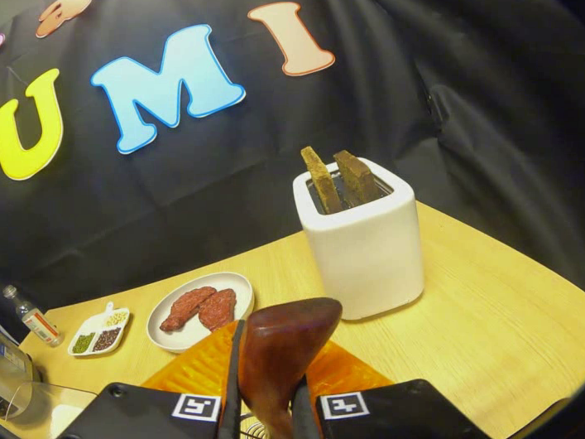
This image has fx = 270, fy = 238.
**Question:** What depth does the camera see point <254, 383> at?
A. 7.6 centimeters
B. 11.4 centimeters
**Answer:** A

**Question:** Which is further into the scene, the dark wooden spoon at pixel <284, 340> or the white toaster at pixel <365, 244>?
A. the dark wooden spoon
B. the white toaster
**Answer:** B

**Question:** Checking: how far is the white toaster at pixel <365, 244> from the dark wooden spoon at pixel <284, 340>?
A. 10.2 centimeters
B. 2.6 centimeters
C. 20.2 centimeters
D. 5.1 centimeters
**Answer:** C

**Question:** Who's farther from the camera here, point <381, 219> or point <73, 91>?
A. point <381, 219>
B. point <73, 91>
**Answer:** B

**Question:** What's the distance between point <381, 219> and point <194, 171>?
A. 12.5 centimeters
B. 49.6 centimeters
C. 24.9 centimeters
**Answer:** B

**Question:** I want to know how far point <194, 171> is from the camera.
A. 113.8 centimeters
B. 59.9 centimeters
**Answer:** B

